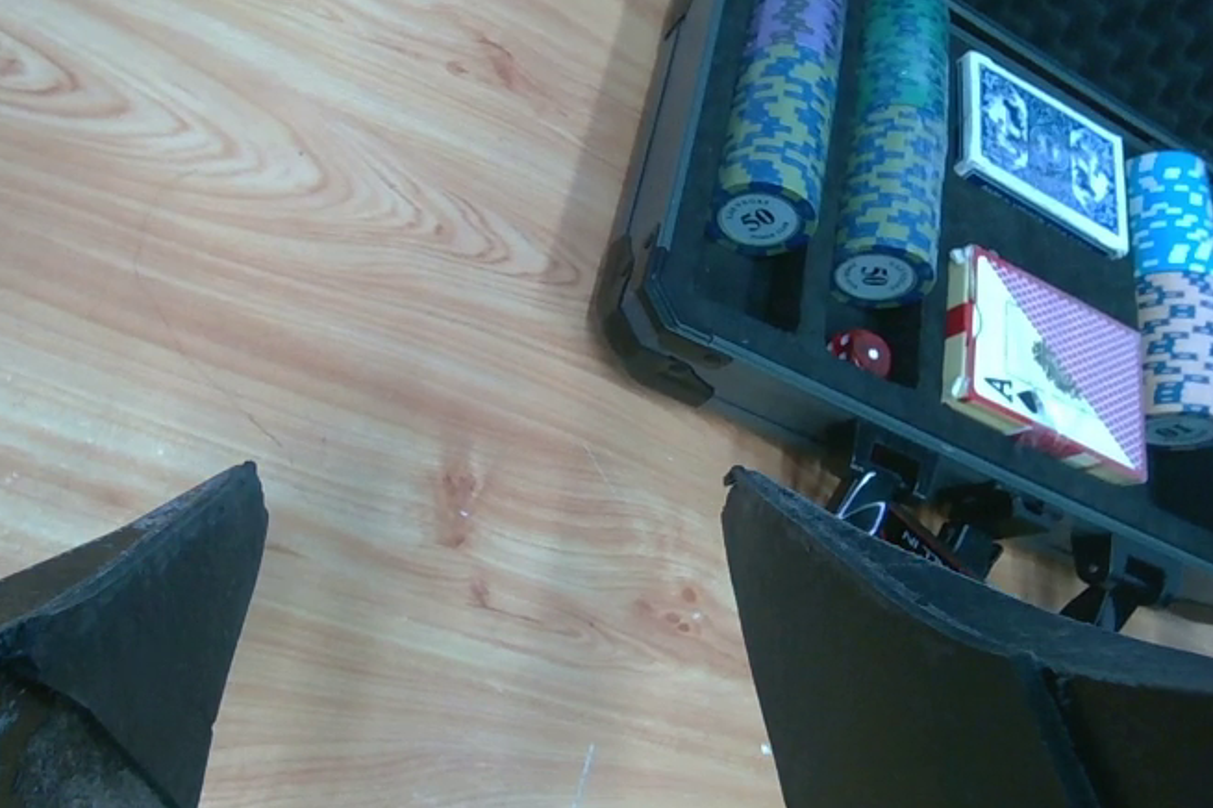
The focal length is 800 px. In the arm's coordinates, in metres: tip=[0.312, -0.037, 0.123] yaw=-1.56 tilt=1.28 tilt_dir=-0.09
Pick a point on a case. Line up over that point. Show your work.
Case: pixel (791, 382)
Where the gripper would land: (371, 573)
Error right in the picture ≈ 0.125 m
Error up in the picture ≈ 0.062 m
Picture right, in the arm's axes = (cos(yaw), sin(yaw)) = (cos(-1.56), sin(-1.56)) = (0.011, -1.000)
Picture up, in the arm's axes = (-sin(yaw), cos(yaw)) = (1.000, 0.011)
Move = error right × picture right + error up × picture up = 0.125 × (0.011, -1.000) + 0.062 × (1.000, 0.011) = (0.063, -0.124) m
New position = tip + move = (0.312, -0.037) + (0.063, -0.124) = (0.375, -0.161) m
Distance to move = √(0.063² + (-0.124)²) = 0.139 m
Lined up before moving (within 0.02 m)? 0.139 ≥ 0.02, so no
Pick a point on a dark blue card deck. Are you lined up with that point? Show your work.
Dark blue card deck: pixel (1037, 145)
Where the gripper would land: (371, 573)
Error right in the picture ≈ 0.262 m
Error up in the picture ≈ 0.186 m
Picture right, in the arm's axes = (cos(yaw), sin(yaw)) = (cos(-1.56), sin(-1.56)) = (0.011, -1.000)
Picture up, in the arm's axes = (-sin(yaw), cos(yaw)) = (1.000, 0.011)
Move = error right × picture right + error up × picture up = 0.262 × (0.011, -1.000) + 0.186 × (1.000, 0.011) = (0.189, -0.260) m
New position = tip + move = (0.312, -0.037) + (0.189, -0.260) = (0.501, -0.297) m
Distance to move = √(0.189² + (-0.260)²) = 0.321 m
Lined up (within 0.02 m)? 0.321 ≥ 0.02, so no
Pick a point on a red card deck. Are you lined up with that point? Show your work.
Red card deck: pixel (1045, 356)
Where the gripper would land: (371, 573)
Error right in the picture ≈ 0.236 m
Error up in the picture ≈ 0.084 m
Picture right, in the arm's axes = (cos(yaw), sin(yaw)) = (cos(-1.56), sin(-1.56)) = (0.011, -1.000)
Picture up, in the arm's axes = (-sin(yaw), cos(yaw)) = (1.000, 0.011)
Move = error right × picture right + error up × picture up = 0.236 × (0.011, -1.000) + 0.084 × (1.000, 0.011) = (0.087, -0.235) m
New position = tip + move = (0.312, -0.037) + (0.087, -0.235) = (0.399, -0.272) m
Distance to move = √(0.087² + (-0.235)²) = 0.251 m
Lined up (within 0.02 m)? 0.251 ≥ 0.02, so no
